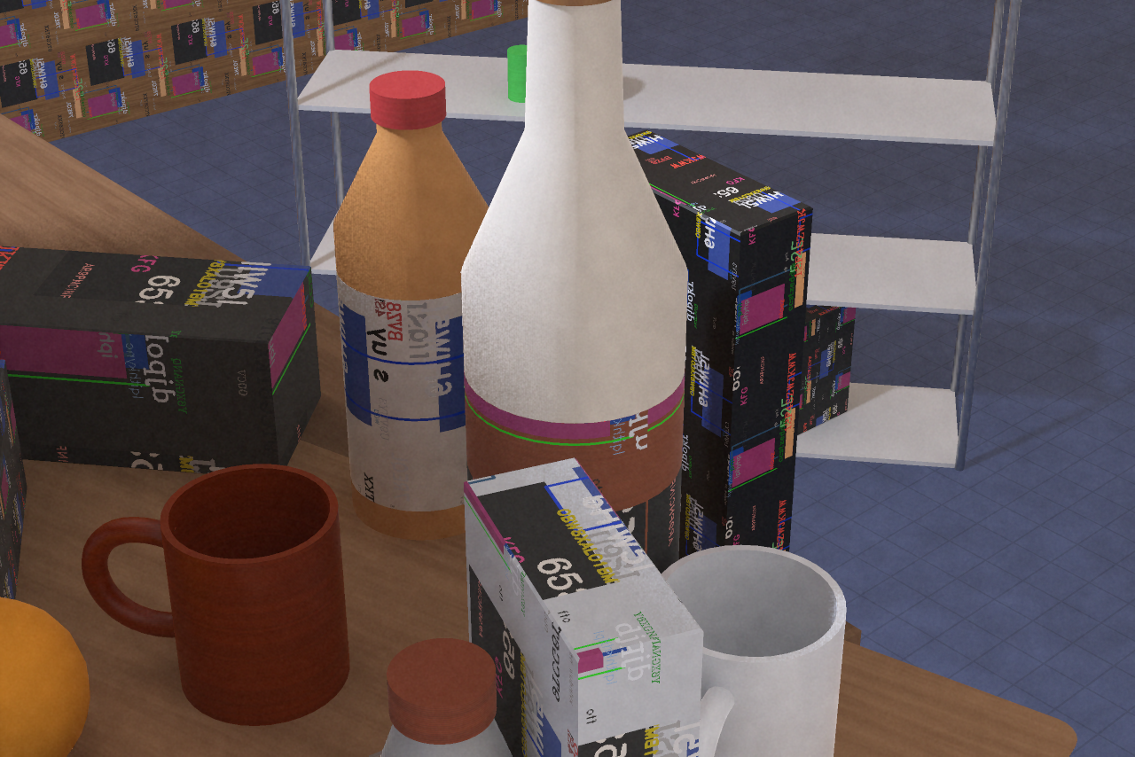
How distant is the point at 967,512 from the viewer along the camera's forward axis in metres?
2.290

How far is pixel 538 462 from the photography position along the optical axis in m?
0.642

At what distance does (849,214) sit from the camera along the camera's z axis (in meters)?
2.993

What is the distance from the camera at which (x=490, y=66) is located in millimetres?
2351

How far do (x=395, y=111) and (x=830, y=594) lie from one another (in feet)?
0.834

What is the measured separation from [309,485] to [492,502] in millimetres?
193

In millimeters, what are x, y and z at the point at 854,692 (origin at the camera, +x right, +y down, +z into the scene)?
(111, 121, 746)

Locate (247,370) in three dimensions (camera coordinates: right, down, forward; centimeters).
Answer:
(-14.0, -0.3, 84.7)

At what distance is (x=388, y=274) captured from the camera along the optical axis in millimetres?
770

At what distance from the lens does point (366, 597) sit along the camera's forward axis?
799 mm

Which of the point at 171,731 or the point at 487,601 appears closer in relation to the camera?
the point at 487,601

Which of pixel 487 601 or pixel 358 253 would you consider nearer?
pixel 487 601

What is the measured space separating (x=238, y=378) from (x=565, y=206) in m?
0.285

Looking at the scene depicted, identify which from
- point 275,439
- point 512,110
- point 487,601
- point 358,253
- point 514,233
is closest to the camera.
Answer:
point 487,601

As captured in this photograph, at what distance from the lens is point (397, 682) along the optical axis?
52.8 cm

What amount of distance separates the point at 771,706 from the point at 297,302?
1.123 ft

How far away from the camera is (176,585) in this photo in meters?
0.712
